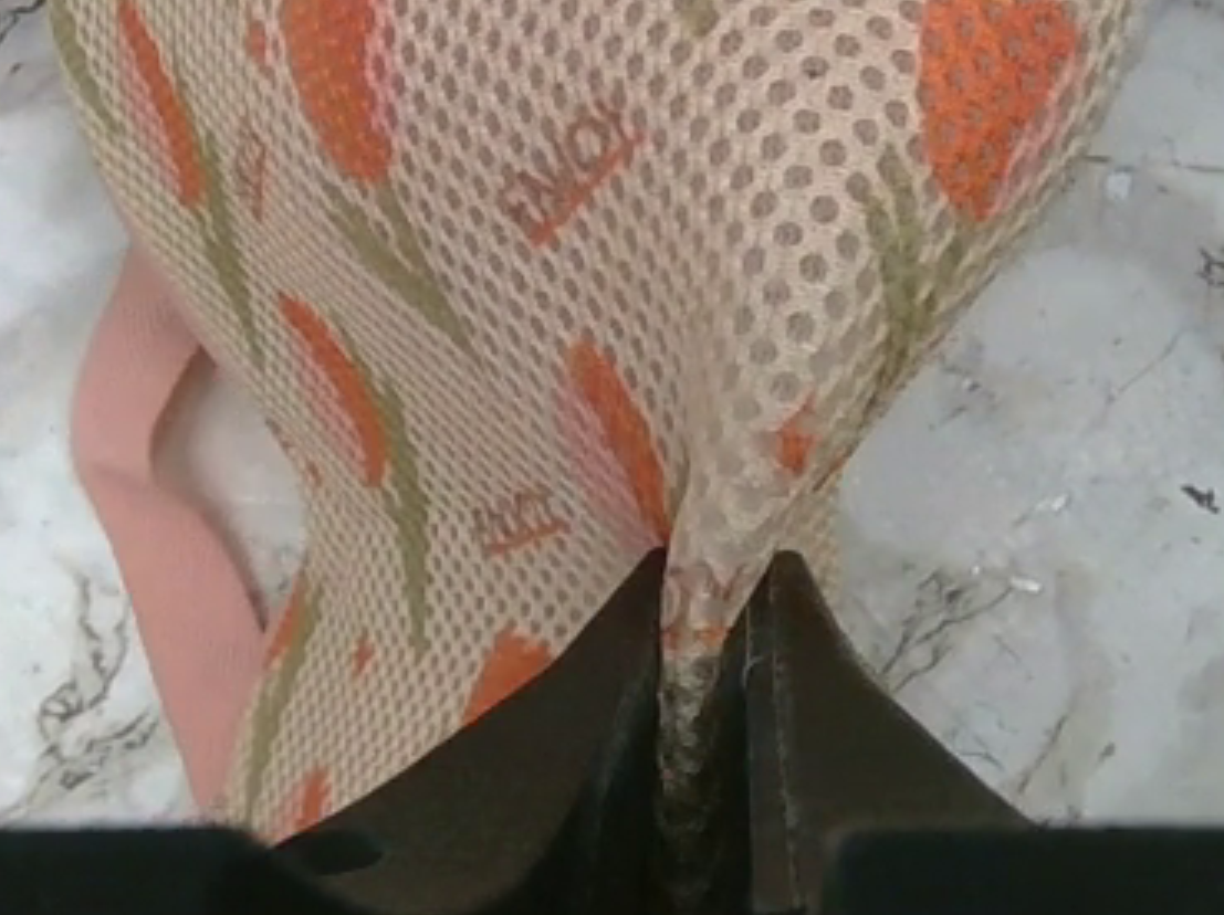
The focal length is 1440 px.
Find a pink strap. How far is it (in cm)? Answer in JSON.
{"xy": [197, 628], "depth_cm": 24.6}
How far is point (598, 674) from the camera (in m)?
0.10
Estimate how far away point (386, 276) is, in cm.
15.8
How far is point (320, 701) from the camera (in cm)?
20.7
